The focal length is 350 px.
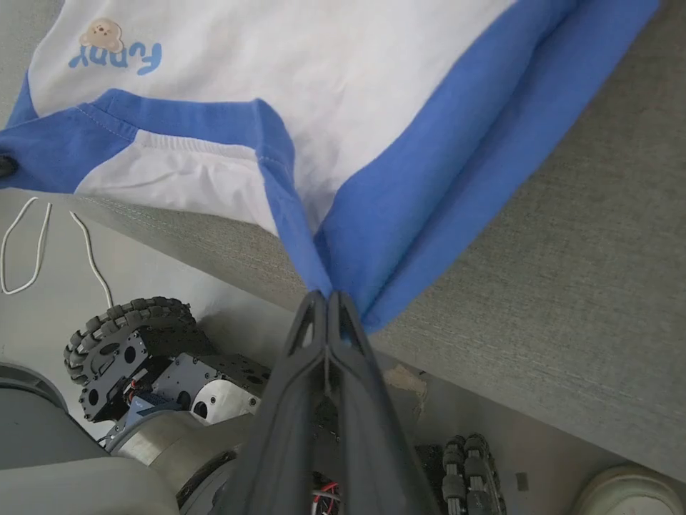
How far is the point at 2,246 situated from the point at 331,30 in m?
1.383

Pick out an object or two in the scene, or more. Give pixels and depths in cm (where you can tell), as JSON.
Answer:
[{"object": "garment", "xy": [315, 65], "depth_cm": 17.4}, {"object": "white cord", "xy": [41, 243]}]

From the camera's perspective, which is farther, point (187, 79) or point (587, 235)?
point (187, 79)

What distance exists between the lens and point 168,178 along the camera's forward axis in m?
0.182

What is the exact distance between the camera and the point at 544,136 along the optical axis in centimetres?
11.5

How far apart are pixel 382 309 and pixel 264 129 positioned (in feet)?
0.301

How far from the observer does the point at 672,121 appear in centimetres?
12.0

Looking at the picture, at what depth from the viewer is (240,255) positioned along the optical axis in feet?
0.737

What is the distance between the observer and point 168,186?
0.182 metres

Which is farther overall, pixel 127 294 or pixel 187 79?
pixel 127 294

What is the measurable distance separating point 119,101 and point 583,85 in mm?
223

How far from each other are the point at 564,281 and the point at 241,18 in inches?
8.15

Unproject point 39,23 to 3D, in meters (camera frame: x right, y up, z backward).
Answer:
(-0.274, 0.212, -0.291)

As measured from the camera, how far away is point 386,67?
6.10 inches

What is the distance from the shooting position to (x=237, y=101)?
189mm

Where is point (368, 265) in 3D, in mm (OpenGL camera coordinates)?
(8, -2, -114)

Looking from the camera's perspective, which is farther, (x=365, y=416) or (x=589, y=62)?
(x=589, y=62)

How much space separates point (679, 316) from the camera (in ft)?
0.396
